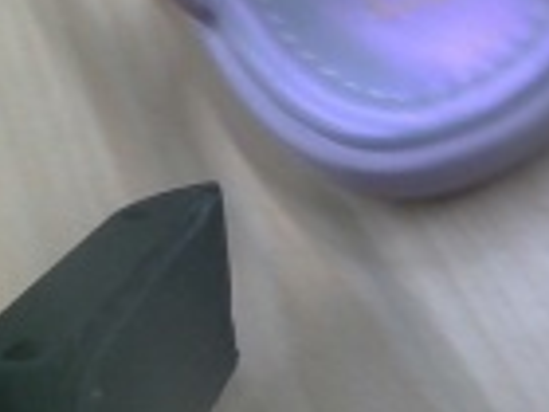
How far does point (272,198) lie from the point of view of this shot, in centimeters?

Around 12.3 cm.

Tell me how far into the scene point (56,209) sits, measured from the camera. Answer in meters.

Around 0.130 m.

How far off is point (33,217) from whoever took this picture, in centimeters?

Around 13.0 cm.

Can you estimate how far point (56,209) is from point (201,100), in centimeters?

Around 2.5 cm.

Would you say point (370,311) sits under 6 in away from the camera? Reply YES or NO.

YES.

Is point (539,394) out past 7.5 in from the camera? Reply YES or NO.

NO.

